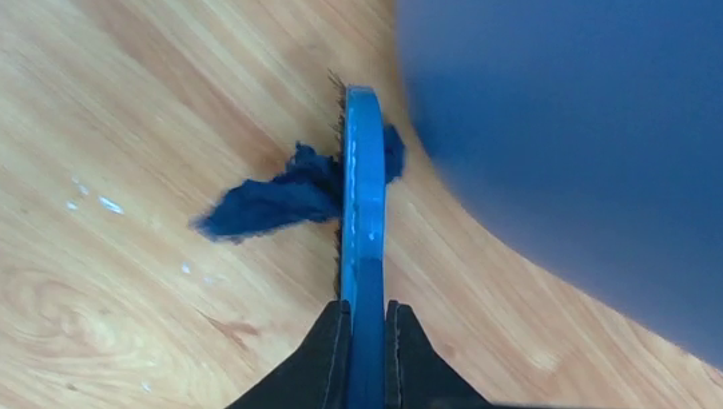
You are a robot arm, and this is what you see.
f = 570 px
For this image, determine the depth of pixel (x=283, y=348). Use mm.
Approximately 257 millimetres
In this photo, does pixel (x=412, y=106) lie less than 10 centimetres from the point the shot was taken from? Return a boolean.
False
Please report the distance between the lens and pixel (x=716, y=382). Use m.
Approximately 0.388 metres
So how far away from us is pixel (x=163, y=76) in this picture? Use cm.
Approximately 21.6 centimetres
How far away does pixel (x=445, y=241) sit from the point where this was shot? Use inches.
Approximately 10.9 inches
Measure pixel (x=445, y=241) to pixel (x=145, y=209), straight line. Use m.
Approximately 0.137 metres
